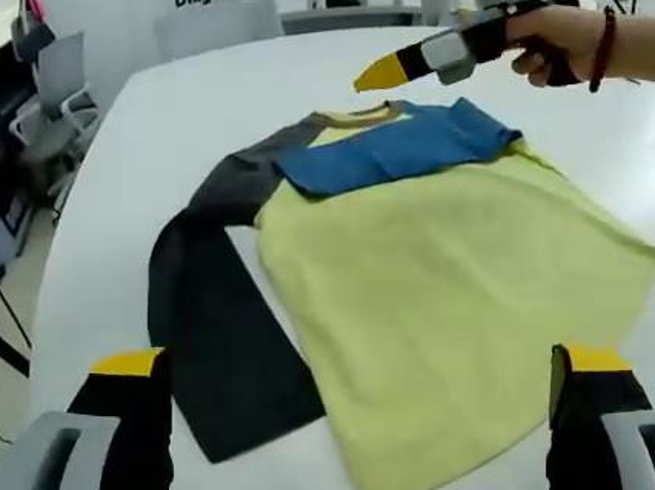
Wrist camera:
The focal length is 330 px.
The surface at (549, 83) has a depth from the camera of 0.194 m.
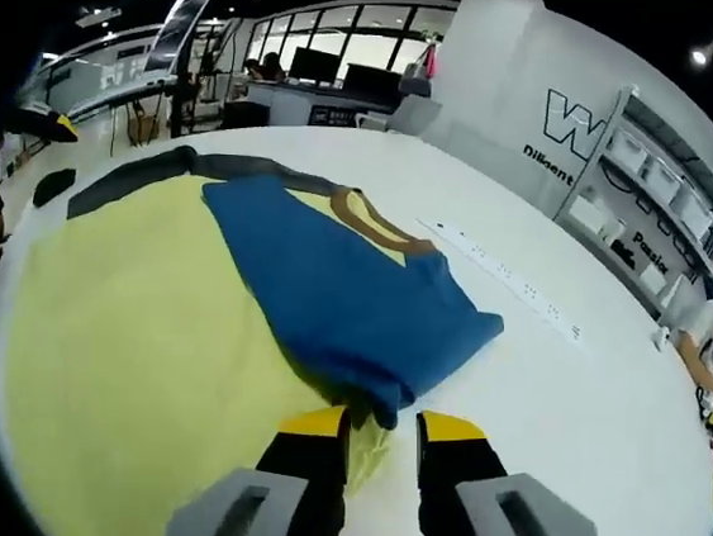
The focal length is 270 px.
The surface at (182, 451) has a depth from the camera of 0.084 m.
